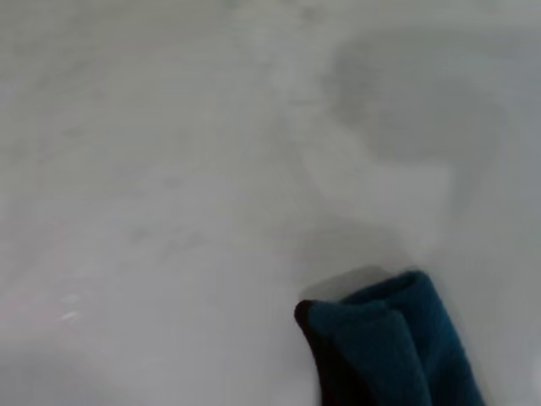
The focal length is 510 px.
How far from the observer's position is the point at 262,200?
0.202 metres

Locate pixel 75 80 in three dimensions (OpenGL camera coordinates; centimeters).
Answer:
(-7.4, 4.6, -19.1)

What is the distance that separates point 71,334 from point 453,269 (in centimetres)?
15.3

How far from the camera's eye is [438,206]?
209 millimetres

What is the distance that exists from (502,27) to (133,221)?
0.167 meters

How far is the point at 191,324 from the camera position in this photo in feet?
0.658

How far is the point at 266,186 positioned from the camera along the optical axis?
0.202m

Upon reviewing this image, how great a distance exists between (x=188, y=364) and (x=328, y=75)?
12.6cm

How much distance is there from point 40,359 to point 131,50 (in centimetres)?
12.1

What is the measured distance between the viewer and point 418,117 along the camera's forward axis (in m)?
0.207

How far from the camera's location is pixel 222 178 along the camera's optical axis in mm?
200

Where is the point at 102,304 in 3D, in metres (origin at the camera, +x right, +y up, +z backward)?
(-0.067, -0.039, -0.198)

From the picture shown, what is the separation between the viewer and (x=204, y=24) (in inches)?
7.65

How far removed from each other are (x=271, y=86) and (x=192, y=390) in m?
0.122

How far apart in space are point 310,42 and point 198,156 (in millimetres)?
62

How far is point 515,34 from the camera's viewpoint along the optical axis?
0.211m

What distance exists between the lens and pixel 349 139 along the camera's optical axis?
0.670 ft

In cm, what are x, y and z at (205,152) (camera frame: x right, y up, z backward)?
(-2.7, 2.0, -19.8)
